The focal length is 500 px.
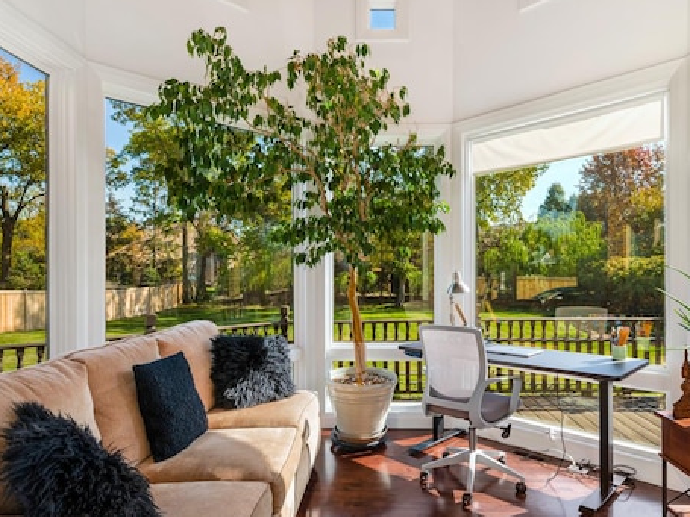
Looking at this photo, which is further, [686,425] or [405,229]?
[405,229]

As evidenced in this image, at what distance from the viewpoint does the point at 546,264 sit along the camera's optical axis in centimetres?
378

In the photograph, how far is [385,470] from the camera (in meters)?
3.32

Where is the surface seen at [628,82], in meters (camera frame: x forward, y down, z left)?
(3.22, -1.15, -1.86)

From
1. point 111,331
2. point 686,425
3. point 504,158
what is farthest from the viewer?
point 504,158

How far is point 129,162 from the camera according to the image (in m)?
3.51

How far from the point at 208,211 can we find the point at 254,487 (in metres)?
2.40

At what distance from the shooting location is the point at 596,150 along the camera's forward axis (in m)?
3.50

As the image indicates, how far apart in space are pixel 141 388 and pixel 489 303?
2794 millimetres

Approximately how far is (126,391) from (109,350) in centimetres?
22

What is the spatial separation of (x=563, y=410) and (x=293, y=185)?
2790mm

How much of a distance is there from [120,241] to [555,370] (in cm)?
290

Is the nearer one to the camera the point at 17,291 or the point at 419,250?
the point at 17,291

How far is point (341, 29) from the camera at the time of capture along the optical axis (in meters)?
4.34

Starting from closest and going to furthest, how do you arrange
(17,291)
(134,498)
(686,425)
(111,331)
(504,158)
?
(134,498)
(686,425)
(17,291)
(111,331)
(504,158)

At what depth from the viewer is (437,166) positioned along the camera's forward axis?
3.76 meters

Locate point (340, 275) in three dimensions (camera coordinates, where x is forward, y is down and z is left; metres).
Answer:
(4.43, 0.16, 0.03)

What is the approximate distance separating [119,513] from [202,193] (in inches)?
91.6

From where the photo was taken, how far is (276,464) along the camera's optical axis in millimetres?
2192

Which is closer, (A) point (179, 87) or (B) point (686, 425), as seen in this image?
(B) point (686, 425)

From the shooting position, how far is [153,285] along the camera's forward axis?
11.8 ft

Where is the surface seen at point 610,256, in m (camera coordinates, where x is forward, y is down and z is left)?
(3.44, -0.01, -1.89)

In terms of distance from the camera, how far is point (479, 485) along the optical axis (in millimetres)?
3037
